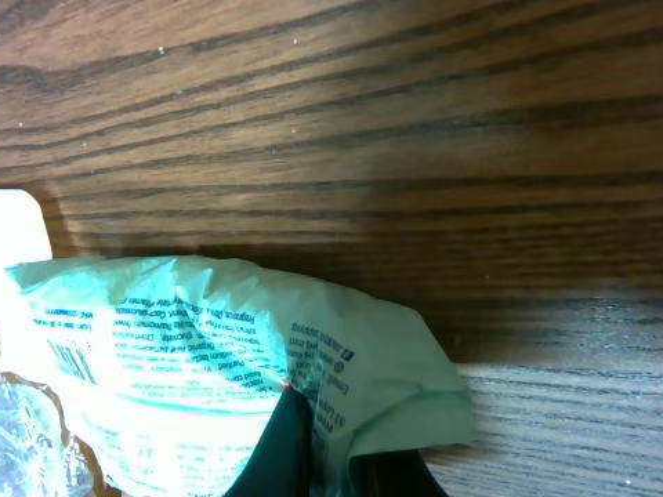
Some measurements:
What is the depth value of pixel (37, 260)?

~5.6 inches

What is the depth value of pixel (654, 274)?

~2.8 inches

What is the depth value of pixel (377, 207)?

~3.4 inches

What is the depth value of pixel (10, 29)?

~4.3 inches

What is the depth value of pixel (252, 75)?

~3.4 inches

What is the depth value of pixel (65, 47)?

~4.1 inches

How far does pixel (293, 332) lie from the point of view of this shot?

~3.5 inches

